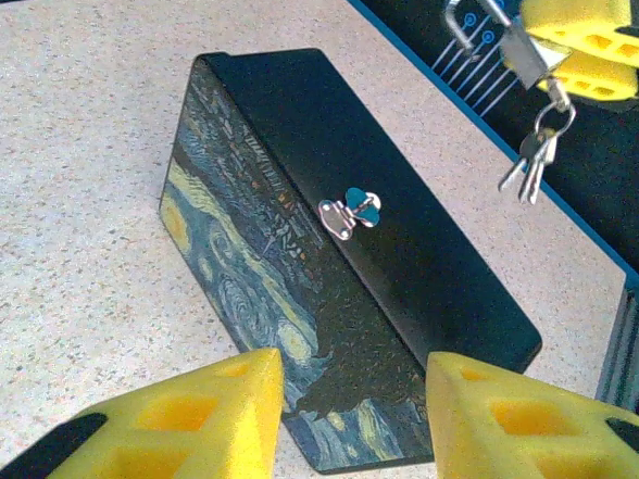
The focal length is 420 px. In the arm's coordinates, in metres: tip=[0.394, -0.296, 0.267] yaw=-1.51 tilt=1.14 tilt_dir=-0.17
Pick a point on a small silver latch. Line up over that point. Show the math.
Small silver latch: pixel (350, 213)
Spot straight below the gripper: (187, 464)
Gap right in the picture ~ 0.032 m
Gap up in the picture ~ 0.100 m
Picture right, in the arm's axes = (cos(yaw), sin(yaw)) = (cos(-1.51), sin(-1.51)) = (0.061, -0.998)
Picture up, in the arm's axes = (-sin(yaw), cos(yaw)) = (0.998, 0.061)
Move = gap right * picture right + gap up * picture up = 0.032 * (0.061, -0.998) + 0.100 * (0.998, 0.061) = (0.102, -0.026) m
New position = tip + move = (0.394, -0.296) + (0.102, -0.026) = (0.496, -0.322) m
Distance to move = sqrt(0.102**2 + (-0.026)**2) = 0.105 m
Already lined up (within 0.02 m)? 0.105 >= 0.02, so no
